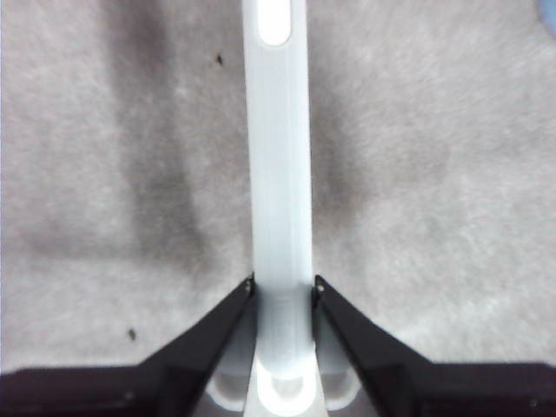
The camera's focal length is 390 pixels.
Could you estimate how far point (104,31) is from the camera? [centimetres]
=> 17 cm
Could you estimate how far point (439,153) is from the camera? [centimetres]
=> 18 cm
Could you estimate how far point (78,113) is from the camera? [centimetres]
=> 16 cm
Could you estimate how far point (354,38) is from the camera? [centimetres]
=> 18 cm
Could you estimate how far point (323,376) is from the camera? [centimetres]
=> 11 cm
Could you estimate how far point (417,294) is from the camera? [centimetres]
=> 18 cm
